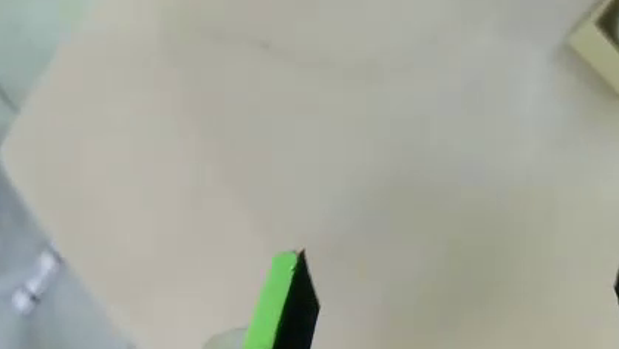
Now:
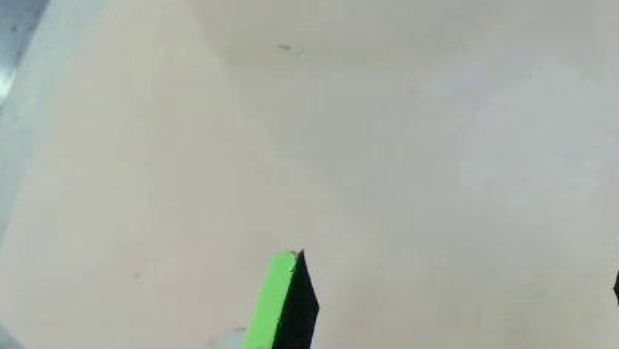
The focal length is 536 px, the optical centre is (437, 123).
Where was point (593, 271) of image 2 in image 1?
[430, 286]
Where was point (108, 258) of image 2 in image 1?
[101, 154]
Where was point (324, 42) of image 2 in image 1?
[295, 52]
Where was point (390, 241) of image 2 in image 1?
[300, 215]
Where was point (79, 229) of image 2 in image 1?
[83, 126]
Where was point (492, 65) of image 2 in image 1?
[411, 117]
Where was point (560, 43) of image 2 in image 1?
[469, 118]
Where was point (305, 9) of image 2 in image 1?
[289, 20]
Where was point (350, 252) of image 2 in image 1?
[271, 212]
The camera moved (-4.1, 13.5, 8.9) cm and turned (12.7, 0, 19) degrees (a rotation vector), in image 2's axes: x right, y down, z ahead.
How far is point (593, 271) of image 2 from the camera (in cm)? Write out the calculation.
In image 1: (430, 286)
Lens distortion: too large to triangulate
Depth by eye ≈ 31.8 cm
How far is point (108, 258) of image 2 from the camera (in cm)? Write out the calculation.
In image 1: (101, 154)
Lens distortion: too large to triangulate
Depth by eye ≈ 34.4 cm
